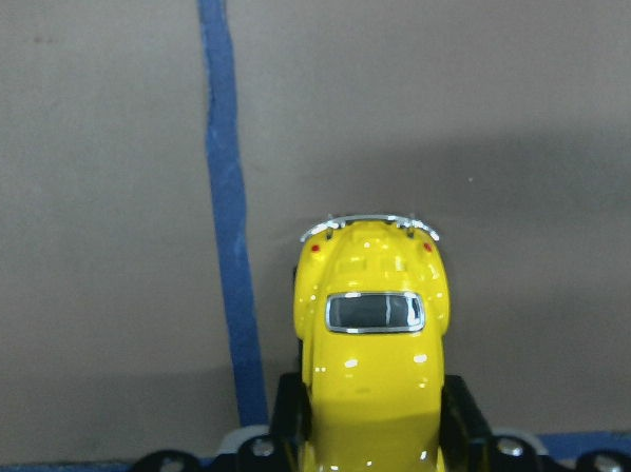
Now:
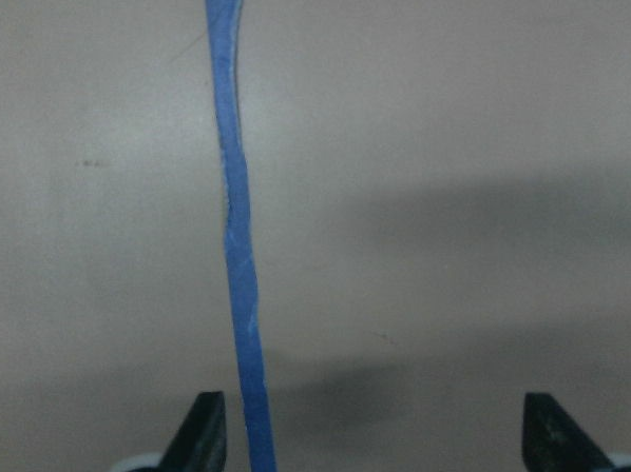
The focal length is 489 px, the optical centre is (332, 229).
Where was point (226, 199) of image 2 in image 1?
[208, 88]
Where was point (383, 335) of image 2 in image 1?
hidden
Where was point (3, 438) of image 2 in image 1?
out of view
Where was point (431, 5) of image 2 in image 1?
out of view
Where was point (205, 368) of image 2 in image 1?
[183, 293]
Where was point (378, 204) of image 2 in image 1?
[394, 99]
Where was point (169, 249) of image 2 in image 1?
[139, 149]
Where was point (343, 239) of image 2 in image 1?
[350, 142]
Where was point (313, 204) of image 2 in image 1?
[315, 97]
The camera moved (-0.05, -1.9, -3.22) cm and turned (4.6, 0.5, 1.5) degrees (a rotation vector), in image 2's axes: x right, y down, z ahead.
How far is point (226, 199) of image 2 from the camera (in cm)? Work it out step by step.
Match in image 1: (208, 88)
Lens distortion: small
Corrected for the turn = (208, 88) rotated by (-4.6, -0.5, -1.5) degrees = (203, 133)
Shift in y = 133 - 199 = -66 px
Pixels from centre = 133 - 229 = -96 px
Depth = (focal length × move down - pixels from centre × move ahead) / shift = (489 × (-1.9) - (-96) × (-3.22)) / (-66) = (-929.1 - 309.12) / (-66) = -1238.22 / (-66) = 18.8 cm
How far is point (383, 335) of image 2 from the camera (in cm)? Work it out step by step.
Match in image 1: hidden, so can't triangulate
Estimated depth ≈ 19.1 cm
